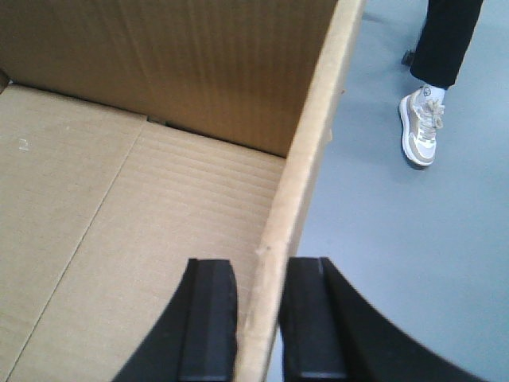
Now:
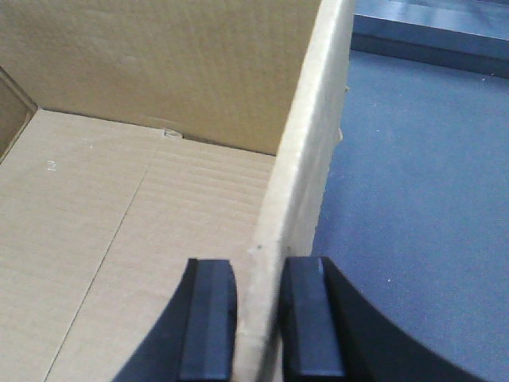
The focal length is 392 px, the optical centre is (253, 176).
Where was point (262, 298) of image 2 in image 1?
moved
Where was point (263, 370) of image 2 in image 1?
on the gripper
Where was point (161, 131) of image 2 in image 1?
[144, 117]
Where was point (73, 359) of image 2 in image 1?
[38, 361]
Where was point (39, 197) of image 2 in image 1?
[6, 179]
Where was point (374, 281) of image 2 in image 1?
hidden
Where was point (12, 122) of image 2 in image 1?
out of view
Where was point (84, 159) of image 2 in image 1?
[59, 141]
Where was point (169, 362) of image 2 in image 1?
on the gripper
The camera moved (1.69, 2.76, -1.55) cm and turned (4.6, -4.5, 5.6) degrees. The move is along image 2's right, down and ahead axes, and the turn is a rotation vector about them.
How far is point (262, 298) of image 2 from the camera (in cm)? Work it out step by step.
Match in image 1: it moved, so can't triangulate
Depth by eye ≈ 9.0 cm
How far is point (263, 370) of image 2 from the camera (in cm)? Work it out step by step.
Match in image 1: it moves with the camera, so can't triangulate
Depth by eye ≈ 8.7 cm
